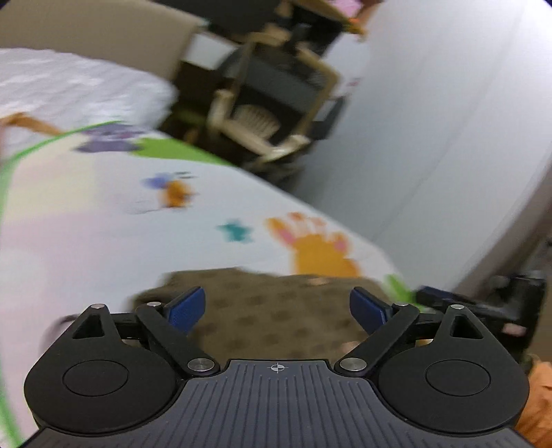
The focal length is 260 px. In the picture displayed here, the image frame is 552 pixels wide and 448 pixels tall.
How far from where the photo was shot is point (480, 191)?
0.643 m

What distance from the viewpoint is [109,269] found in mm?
196

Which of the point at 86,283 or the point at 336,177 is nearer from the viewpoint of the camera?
the point at 86,283

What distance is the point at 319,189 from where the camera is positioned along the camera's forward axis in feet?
4.485

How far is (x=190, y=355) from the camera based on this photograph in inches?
2.50

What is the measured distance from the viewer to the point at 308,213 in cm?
48.4

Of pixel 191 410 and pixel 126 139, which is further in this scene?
pixel 126 139

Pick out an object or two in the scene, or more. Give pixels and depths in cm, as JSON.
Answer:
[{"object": "beige office chair", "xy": [273, 103], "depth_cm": 109.0}]

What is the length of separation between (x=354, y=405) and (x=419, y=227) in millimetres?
931

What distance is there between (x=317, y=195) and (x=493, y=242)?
93.1 cm

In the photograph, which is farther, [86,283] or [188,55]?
[188,55]

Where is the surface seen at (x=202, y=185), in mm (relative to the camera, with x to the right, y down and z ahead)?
(-112, -62, 365)

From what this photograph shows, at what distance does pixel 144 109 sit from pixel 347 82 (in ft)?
3.931

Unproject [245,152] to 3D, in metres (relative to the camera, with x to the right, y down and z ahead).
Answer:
(-0.147, -0.333, 1.105)

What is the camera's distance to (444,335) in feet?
0.212

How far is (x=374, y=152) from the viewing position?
1.085m

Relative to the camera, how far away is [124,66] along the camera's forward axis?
76.5 cm

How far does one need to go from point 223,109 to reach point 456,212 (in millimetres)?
1022
